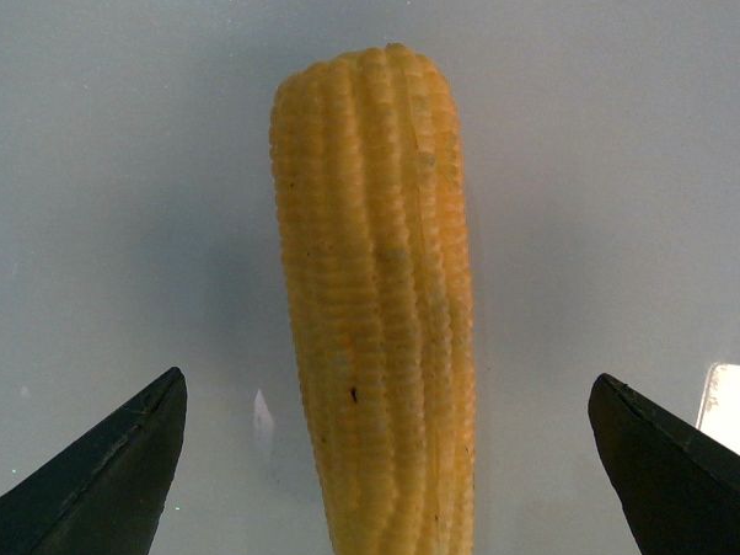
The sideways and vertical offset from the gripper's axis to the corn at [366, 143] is 4 mm to the left and 41 mm up.
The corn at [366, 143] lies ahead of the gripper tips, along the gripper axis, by 34 mm.
